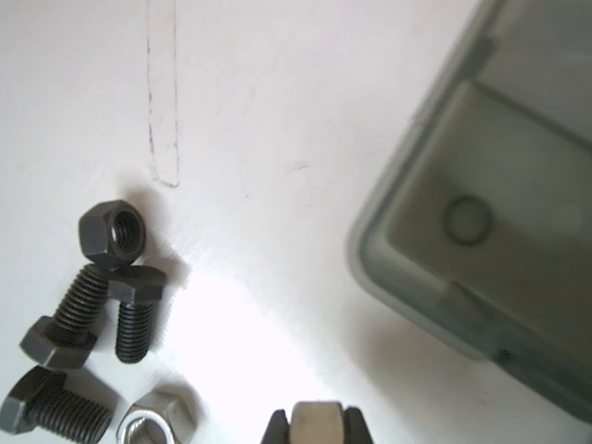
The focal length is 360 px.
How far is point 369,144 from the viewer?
0.419 feet

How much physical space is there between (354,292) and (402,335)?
0.071 feet

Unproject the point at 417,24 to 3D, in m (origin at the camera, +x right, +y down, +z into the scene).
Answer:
(0.043, -0.064, 0.125)

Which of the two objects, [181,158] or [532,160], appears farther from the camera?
[181,158]

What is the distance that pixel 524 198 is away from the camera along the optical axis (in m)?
0.114

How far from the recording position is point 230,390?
0.138m

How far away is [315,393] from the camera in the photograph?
0.131 metres

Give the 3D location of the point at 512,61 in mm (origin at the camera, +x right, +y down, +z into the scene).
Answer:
(71, -49, 117)

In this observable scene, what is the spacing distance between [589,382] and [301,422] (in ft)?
0.316

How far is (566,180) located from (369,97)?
68mm

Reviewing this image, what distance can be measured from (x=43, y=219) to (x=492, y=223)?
0.574ft

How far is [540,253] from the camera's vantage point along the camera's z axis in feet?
0.369

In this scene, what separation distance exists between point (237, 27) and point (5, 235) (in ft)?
0.420

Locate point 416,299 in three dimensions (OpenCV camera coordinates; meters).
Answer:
(0.042, 0.025, 0.122)

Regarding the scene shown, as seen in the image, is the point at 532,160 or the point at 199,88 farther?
the point at 199,88

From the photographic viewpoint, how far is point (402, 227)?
0.122 m

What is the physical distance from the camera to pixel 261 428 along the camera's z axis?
0.136 meters

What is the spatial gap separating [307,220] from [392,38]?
0.067 meters

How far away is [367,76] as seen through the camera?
12.9cm

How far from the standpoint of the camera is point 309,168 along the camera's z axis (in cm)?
13.2
